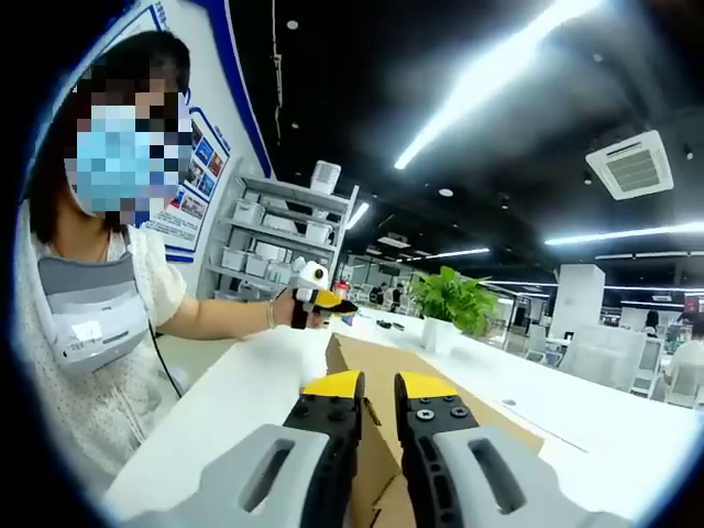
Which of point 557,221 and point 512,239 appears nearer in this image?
point 557,221

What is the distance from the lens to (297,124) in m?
2.636

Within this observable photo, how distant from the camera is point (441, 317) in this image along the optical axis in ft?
2.701

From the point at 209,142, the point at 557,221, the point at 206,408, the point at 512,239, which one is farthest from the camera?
the point at 512,239

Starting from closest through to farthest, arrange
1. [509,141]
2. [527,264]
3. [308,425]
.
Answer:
1. [308,425]
2. [509,141]
3. [527,264]

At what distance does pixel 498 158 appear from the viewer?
2219mm

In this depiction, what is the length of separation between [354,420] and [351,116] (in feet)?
9.611

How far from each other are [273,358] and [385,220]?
4897mm

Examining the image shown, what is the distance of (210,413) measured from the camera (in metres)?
0.185

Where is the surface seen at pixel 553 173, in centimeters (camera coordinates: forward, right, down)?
(193.6, 218.2, -113.2)

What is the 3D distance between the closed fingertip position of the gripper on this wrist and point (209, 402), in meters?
0.257

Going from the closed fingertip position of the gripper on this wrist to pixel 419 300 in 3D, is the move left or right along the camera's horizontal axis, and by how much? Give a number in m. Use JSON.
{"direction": "right", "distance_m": 0.185}

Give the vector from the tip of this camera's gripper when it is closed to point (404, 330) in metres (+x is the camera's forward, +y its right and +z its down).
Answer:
(1.066, 0.168, 0.276)

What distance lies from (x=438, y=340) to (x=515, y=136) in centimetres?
226.9

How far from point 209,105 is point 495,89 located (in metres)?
2.429

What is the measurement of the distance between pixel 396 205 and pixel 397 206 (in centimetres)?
3.6

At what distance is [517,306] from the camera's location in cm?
480.2

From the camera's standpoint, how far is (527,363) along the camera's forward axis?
824 mm

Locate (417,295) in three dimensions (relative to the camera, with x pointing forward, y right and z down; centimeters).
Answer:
(92.0, 19.0, 10.9)

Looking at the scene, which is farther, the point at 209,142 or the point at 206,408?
the point at 209,142

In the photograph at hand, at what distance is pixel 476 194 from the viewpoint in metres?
3.120

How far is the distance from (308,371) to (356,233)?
16.782ft

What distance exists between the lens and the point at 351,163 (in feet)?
11.100

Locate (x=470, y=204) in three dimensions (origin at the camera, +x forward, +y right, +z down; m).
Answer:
(3.462, 1.639, -1.056)

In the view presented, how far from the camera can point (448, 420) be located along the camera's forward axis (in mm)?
66

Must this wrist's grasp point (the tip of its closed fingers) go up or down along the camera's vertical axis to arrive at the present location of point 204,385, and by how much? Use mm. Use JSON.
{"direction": "down", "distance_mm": 111}

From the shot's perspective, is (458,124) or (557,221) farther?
(557,221)
